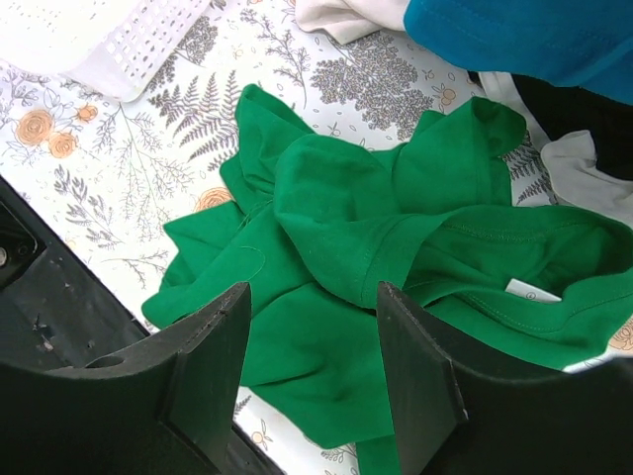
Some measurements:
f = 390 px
Question: Where along the depth axis is the green t-shirt at [336, 248], counting from the camera in cm? Answer in JSON.
Answer: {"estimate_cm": 20.4}

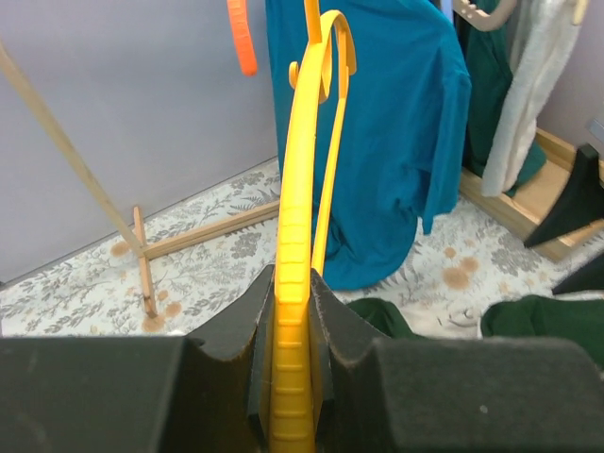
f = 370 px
Question: Where along the depth axis is the spot at pixel [565, 220], counting from the camera in cm? Answer in JSON.
Answer: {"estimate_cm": 37.9}

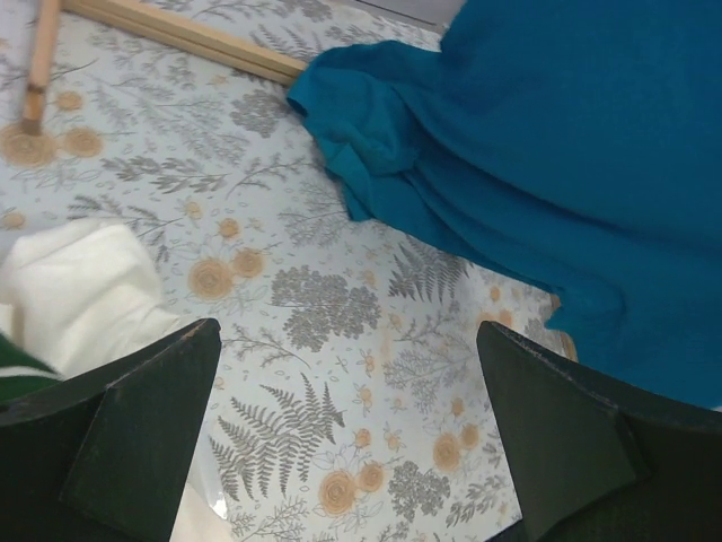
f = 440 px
Question: Where along the depth axis is the shirt at [542, 147], counting from the camera in cm? Answer in JSON.
Answer: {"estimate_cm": 41.8}

